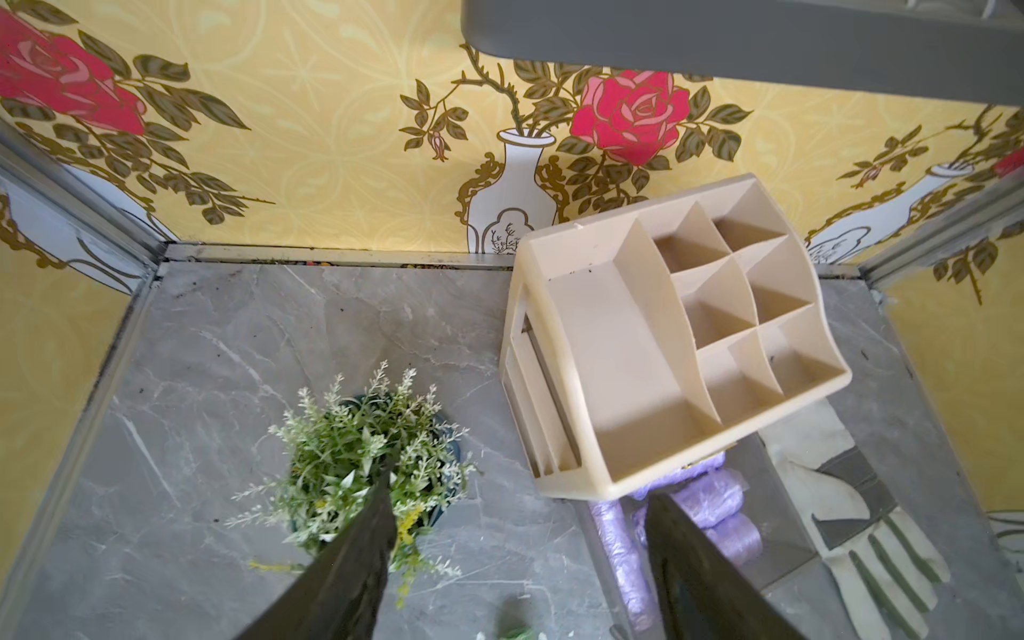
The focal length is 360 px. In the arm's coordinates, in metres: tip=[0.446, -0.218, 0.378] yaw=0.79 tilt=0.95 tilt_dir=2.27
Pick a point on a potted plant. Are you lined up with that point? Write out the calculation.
Potted plant: pixel (343, 436)
Spot straight below the gripper: (477, 506)
Error right in the image ≈ -0.112 m
Error up in the image ≈ 0.046 m
Image right, in the arm's axes = (cos(yaw), sin(yaw)) = (cos(0.79), sin(0.79)) = (0.704, 0.710)
Image up, in the arm's axes = (-sin(yaw), cos(yaw)) = (-0.710, 0.704)
Move = error right × image right + error up × image up = -0.112 × (0.704, 0.710) + 0.046 × (-0.710, 0.704) = (-0.112, -0.047) m
Target = tip + move = (0.446, -0.218) + (-0.112, -0.047) = (0.334, -0.265) m
Length of the move = √((-0.112)² + (-0.047)²) = 0.121 m
Lined up (within 0.02 m)? 0.121 ≥ 0.02, so no
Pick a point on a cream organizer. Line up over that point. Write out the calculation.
Cream organizer: pixel (666, 345)
Spot straight below the gripper: (477, 506)
Error right in the image ≈ 0.126 m
Error up in the image ≈ 0.098 m
Image right, in the arm's axes = (cos(yaw), sin(yaw)) = (cos(0.79), sin(0.79)) = (0.704, 0.710)
Image up, in the arm's axes = (-sin(yaw), cos(yaw)) = (-0.710, 0.704)
Move = error right × image right + error up × image up = 0.126 × (0.704, 0.710) + 0.098 × (-0.710, 0.704) = (0.019, 0.158) m
Target = tip + move = (0.446, -0.218) + (0.019, 0.158) = (0.465, -0.060) m
Length of the move = √(0.019² + 0.158²) = 0.159 m
Lined up to begin with (within 0.02 m)? 0.159 ≥ 0.02, so no
